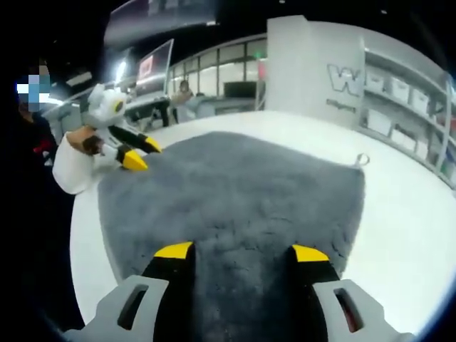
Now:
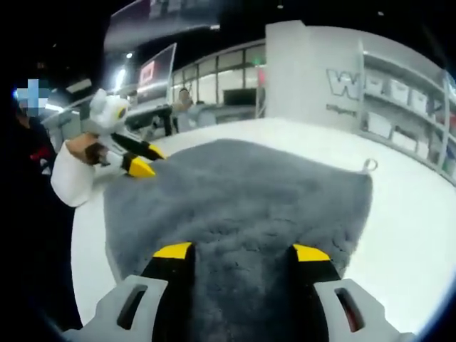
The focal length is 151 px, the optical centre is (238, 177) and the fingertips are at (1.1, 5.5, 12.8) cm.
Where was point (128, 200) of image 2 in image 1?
[123, 193]
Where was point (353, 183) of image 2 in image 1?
[346, 178]
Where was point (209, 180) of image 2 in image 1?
[203, 174]
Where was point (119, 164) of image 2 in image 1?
[113, 156]
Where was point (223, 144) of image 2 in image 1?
[217, 136]
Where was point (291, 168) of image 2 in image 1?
[282, 161]
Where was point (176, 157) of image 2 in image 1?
[171, 149]
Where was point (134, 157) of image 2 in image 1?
[128, 150]
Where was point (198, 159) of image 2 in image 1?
[193, 151]
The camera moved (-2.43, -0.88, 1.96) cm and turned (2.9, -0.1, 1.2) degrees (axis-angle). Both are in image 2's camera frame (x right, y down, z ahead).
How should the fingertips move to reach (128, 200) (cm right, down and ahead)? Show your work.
Same point in image 1: (123, 193)
Lens distortion: too large to triangulate
Estimated depth ≈ 16.7 cm
Right of the camera ≈ -15.1 cm
Down from the camera ≈ 3.1 cm
Offset = (right, down, depth) − fingertips = (-15.1, 3.1, 16.7) − (1.1, 5.5, 12.8) = (-16.2, -2.4, 3.9) cm
Between the fingers? no
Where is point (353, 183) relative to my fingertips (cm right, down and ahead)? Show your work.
Same point in image 1: (346, 178)
Lens distortion: too large to triangulate
Estimated depth ≈ 18.3 cm
Right of the camera ≈ 17.8 cm
Down from the camera ≈ 0.9 cm
Offset = (right, down, depth) − fingertips = (17.8, 0.9, 18.3) − (1.1, 5.5, 12.8) = (16.7, -4.6, 5.5) cm
Between the fingers? no
